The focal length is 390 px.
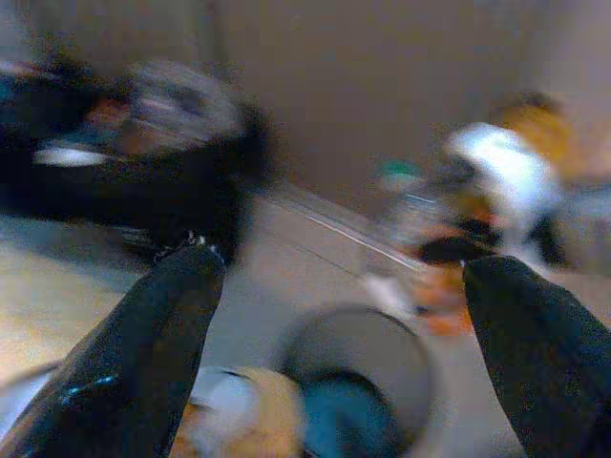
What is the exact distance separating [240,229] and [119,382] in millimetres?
1016

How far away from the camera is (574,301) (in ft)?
0.241

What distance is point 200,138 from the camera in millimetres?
864

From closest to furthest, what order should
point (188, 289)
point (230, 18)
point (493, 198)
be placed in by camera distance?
point (188, 289)
point (493, 198)
point (230, 18)

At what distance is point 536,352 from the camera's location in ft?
0.233

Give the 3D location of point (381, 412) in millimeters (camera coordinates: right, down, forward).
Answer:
(155, 381, 816)

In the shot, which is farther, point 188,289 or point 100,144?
point 100,144

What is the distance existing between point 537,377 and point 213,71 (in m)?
1.046

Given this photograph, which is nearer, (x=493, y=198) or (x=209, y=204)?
(x=493, y=198)

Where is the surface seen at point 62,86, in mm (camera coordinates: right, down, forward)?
(-648, -385, 1021)

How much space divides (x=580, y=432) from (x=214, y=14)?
996 millimetres

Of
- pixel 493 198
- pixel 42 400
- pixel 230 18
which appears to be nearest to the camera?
pixel 42 400

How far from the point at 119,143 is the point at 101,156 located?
0.194 ft

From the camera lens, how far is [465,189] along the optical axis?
268mm

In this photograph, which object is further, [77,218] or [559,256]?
[77,218]

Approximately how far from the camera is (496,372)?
8.6 cm

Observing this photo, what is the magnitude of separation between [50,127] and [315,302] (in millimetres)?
775

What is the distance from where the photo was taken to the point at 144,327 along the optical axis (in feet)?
0.211

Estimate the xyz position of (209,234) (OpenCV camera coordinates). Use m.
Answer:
(-0.230, 0.007, 0.913)

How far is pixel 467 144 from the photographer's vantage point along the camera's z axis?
0.260 meters

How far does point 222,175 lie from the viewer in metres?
0.867

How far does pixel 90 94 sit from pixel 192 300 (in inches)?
45.25

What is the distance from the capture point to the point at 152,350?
0.063 meters
